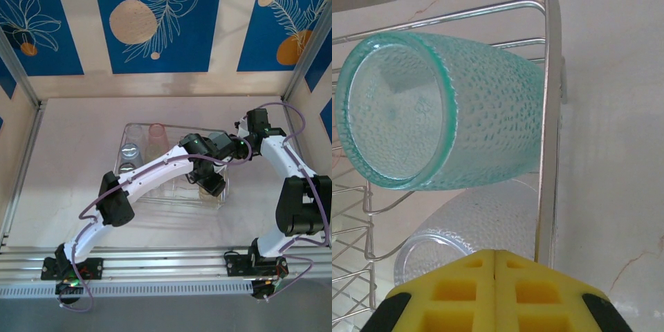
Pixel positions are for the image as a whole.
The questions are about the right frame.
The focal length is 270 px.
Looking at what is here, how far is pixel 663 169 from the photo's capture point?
0.538 feet

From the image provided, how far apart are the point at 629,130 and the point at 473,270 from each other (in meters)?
0.140

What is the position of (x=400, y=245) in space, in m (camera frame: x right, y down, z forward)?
(-0.098, 0.080, 0.270)

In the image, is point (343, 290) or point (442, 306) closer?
point (442, 306)

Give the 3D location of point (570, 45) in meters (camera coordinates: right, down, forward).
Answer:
(0.048, -0.079, 0.180)

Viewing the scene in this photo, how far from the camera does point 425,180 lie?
0.088m

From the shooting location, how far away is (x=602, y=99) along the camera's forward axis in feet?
0.574

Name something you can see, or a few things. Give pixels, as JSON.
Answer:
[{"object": "teal dimpled cup", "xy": [438, 110]}, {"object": "clear dimpled cup", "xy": [472, 228]}]

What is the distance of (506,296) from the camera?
0.063 metres

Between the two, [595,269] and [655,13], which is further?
[595,269]

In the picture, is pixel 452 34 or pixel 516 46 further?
pixel 452 34

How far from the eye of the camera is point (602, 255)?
185mm

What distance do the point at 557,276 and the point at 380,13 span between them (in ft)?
0.901

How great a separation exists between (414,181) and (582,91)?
13.4cm

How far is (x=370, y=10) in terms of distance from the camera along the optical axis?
0.253 metres

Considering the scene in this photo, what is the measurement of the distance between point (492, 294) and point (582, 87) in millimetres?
153

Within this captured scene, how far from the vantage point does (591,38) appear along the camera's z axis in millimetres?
174

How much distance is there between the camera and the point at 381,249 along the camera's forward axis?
28.5 cm
